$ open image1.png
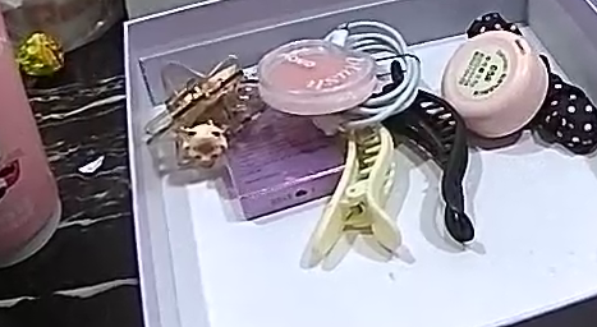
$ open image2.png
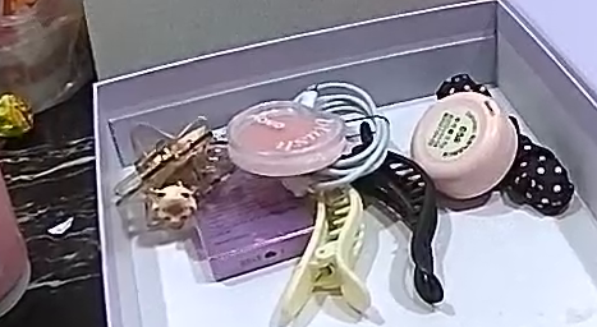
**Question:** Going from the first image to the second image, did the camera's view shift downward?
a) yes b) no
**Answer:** b

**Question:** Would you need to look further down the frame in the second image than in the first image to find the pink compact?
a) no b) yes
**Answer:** b

